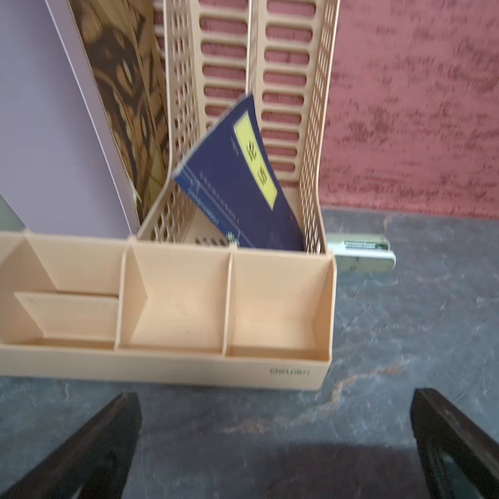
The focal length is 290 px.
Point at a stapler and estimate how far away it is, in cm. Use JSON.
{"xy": [361, 254], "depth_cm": 34.3}
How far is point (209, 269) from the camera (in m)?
0.230
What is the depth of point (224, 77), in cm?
37.9
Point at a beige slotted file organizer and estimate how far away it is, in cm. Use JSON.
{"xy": [136, 364], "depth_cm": 21.6}
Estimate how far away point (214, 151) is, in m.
0.227
